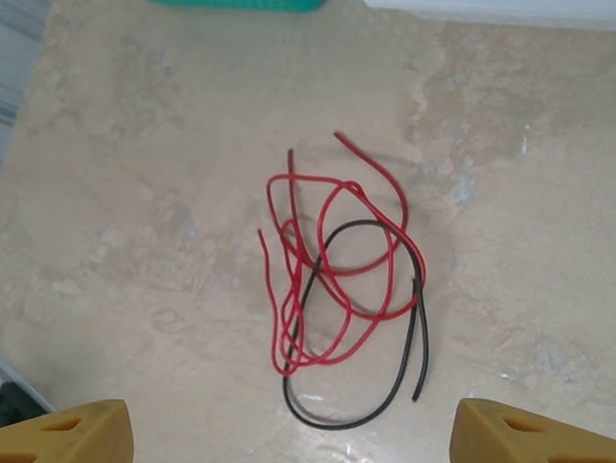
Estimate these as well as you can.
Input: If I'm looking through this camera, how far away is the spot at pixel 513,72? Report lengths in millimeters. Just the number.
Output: 313
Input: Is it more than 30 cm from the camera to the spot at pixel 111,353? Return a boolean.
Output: True
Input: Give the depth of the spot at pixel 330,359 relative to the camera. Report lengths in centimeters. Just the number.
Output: 34.4
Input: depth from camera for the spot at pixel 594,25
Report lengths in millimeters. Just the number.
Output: 288
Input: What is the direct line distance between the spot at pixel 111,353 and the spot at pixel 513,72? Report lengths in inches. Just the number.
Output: 15.5
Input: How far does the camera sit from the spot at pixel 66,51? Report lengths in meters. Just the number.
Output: 0.564
